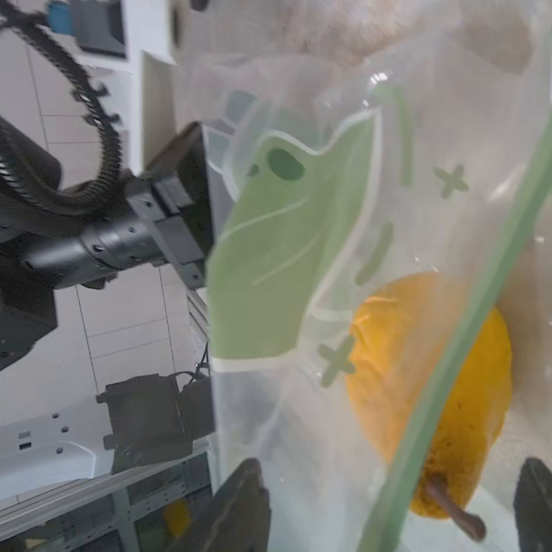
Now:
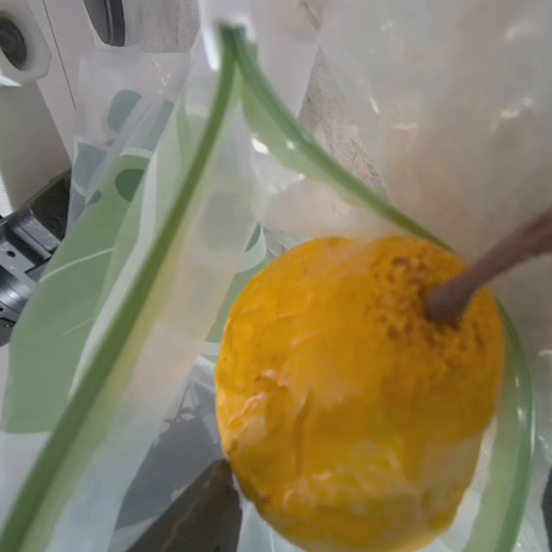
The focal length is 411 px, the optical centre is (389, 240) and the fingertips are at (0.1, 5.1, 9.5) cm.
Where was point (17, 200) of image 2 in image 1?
[145, 160]
